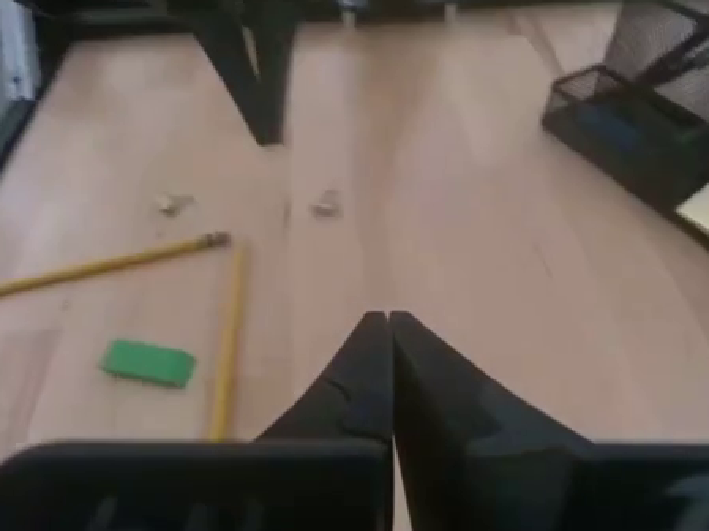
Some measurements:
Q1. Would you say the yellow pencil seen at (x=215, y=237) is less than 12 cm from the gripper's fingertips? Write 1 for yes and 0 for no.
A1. 0

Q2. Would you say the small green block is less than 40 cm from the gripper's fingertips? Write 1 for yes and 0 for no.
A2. 1

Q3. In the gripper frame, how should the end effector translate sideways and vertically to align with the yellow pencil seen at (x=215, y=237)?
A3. 9.7 cm left, 5.5 cm down

